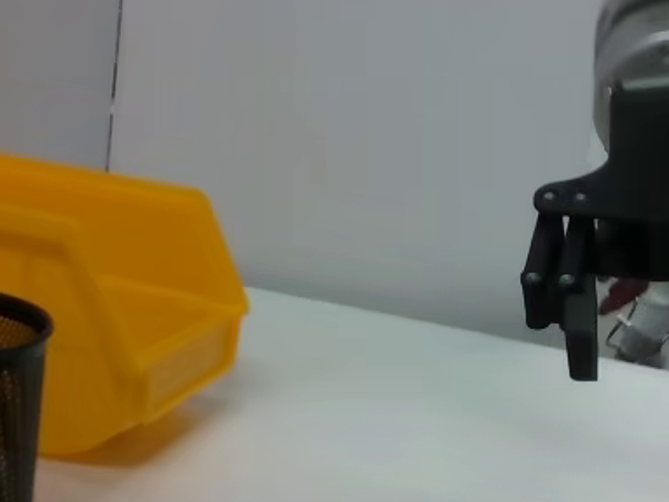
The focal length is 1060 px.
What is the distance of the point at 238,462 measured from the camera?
0.529 m

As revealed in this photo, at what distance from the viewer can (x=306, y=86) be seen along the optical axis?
88.3 centimetres

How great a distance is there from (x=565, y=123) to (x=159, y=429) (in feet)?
1.448

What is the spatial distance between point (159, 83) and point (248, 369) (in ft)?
1.094

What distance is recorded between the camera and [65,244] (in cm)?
46.3

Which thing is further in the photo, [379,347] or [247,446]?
[379,347]

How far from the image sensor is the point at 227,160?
908 millimetres

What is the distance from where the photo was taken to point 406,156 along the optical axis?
87.6cm

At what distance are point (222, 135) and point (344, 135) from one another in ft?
0.349

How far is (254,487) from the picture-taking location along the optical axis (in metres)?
0.504

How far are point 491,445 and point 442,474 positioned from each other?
63 millimetres

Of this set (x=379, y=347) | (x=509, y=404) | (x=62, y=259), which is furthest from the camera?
(x=379, y=347)

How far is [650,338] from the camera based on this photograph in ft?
6.641

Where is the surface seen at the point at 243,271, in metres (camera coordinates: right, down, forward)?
(-0.079, 0.018, 0.925)

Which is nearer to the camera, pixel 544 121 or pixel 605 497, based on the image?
pixel 605 497

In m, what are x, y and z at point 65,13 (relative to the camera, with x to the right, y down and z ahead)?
(-0.206, -0.182, 0.814)

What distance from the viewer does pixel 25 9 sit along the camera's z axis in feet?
2.495

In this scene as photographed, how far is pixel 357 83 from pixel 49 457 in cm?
46.5

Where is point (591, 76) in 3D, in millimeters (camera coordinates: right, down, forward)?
(198, -135, 837)

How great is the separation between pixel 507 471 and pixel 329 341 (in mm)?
222

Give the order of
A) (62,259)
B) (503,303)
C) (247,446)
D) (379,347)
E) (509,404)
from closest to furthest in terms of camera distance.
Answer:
(62,259) → (247,446) → (509,404) → (379,347) → (503,303)

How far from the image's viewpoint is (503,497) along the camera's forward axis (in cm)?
53.4

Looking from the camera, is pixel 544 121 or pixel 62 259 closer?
pixel 62 259
